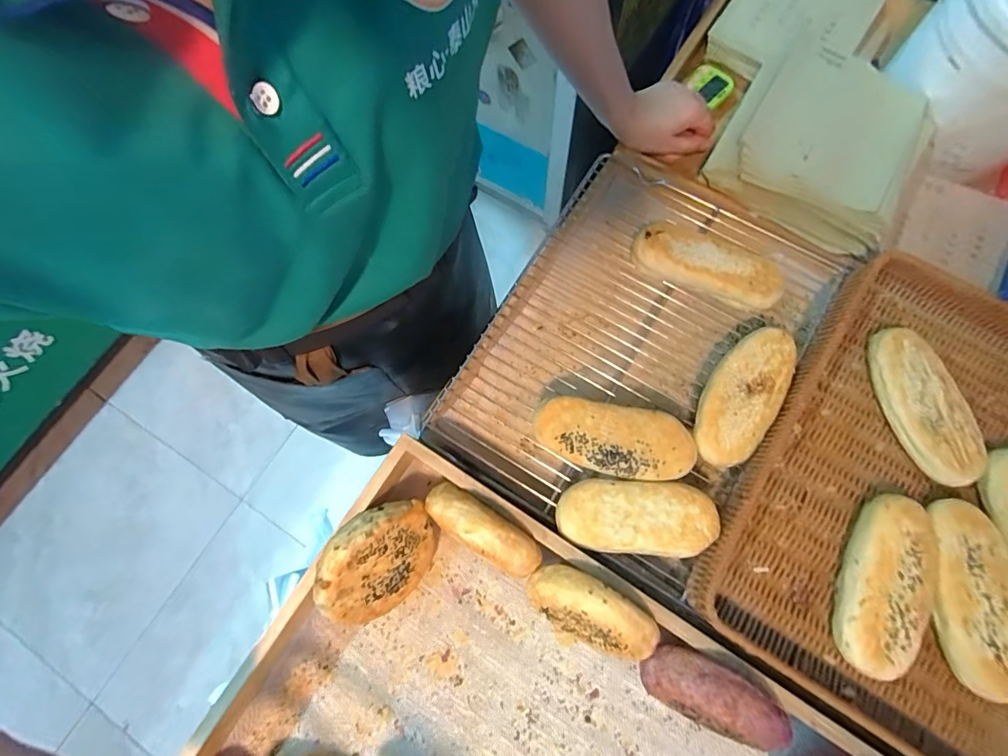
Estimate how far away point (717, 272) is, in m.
0.46
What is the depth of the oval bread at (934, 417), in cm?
42.9
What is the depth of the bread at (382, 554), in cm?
41.8
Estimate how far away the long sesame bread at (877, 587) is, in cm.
38.9
